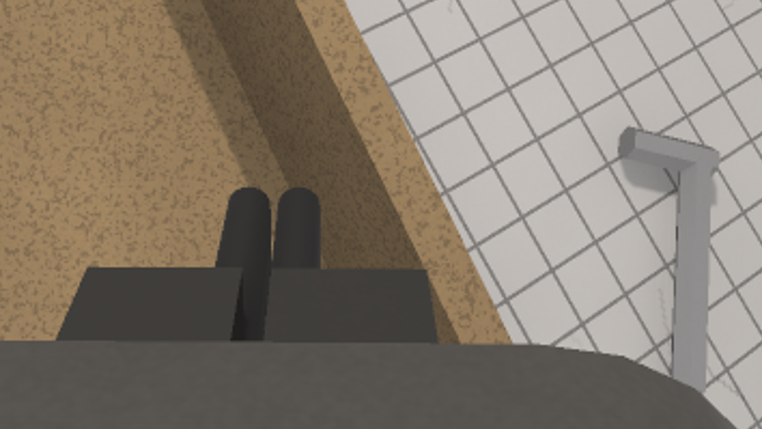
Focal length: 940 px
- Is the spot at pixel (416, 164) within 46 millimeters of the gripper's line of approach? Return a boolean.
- True
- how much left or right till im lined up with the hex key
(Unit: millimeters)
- Right 80 millimeters
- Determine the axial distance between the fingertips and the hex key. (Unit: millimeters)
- 56 millimeters
